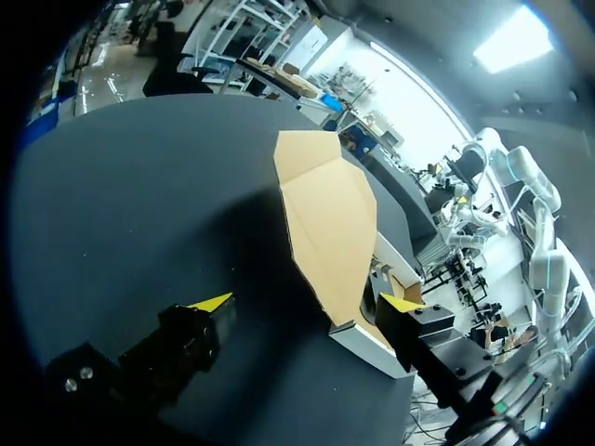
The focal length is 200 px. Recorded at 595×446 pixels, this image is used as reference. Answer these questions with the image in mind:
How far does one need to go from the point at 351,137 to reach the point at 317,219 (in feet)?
14.166

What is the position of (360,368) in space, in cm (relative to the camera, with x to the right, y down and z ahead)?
(6.3, 16.2, 18.1)

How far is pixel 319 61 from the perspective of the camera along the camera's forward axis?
321.3 cm

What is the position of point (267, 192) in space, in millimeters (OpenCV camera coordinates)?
(-54, -52, 268)

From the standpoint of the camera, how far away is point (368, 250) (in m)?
0.244

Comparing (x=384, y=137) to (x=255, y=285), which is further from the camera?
(x=384, y=137)

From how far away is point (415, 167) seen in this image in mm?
3995

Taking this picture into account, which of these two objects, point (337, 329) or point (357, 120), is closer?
point (337, 329)

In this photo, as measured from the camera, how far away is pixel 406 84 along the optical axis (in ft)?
10.092

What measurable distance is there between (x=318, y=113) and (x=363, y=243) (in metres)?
3.687

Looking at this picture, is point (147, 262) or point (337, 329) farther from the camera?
point (337, 329)

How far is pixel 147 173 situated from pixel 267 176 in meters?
0.179

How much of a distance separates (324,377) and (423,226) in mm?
1295

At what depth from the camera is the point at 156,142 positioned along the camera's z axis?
189 millimetres

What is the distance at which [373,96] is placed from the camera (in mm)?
3586

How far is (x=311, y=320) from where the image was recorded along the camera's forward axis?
0.189m

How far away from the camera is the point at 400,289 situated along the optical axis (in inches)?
13.26
